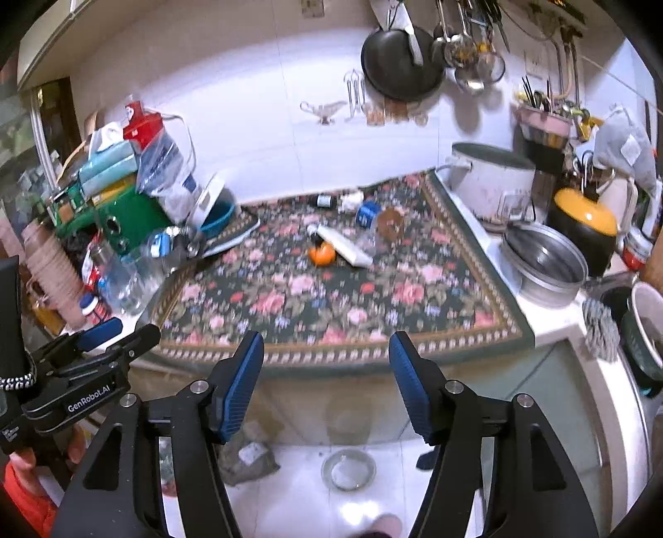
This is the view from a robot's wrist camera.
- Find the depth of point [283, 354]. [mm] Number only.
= 374
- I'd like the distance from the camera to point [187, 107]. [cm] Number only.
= 56.5
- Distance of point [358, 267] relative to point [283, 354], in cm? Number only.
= 23.7
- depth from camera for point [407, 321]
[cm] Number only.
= 39.2
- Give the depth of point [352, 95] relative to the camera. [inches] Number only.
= 22.3
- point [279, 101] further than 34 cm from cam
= Yep.
